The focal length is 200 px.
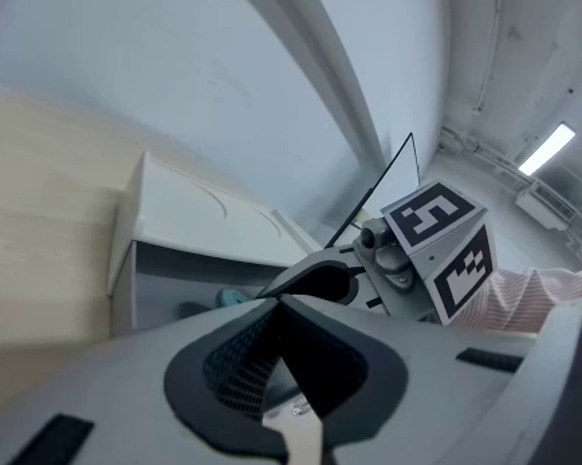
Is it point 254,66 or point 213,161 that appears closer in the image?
point 254,66

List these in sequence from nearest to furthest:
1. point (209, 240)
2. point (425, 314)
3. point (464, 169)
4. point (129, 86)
point (425, 314), point (209, 240), point (129, 86), point (464, 169)

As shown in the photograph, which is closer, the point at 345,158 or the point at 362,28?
the point at 362,28

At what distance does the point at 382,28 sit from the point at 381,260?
1219 mm

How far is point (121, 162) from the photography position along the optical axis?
0.968 ft

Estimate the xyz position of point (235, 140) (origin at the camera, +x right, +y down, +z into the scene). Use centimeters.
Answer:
(-25.1, -41.2, 82.1)

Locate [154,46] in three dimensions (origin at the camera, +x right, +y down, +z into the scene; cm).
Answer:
(-41.9, -55.2, 37.4)

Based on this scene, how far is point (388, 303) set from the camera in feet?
0.470

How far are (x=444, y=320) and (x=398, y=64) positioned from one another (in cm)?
150.1

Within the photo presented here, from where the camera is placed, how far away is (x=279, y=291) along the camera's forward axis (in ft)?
0.641

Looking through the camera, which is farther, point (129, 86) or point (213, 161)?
point (213, 161)

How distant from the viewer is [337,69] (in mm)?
808

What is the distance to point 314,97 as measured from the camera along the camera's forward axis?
915 millimetres

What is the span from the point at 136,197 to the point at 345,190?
1.930 metres

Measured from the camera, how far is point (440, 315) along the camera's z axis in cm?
11.2

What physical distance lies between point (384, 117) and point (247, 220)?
55.27 inches

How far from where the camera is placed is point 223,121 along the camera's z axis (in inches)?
28.31

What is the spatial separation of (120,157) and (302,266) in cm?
40.0

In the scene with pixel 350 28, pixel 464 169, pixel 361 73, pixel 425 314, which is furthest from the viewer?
pixel 464 169

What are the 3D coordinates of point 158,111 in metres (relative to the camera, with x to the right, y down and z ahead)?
(-0.462, -0.403, 0.537)

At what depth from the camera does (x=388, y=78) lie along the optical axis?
0.953m

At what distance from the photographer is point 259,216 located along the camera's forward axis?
327mm
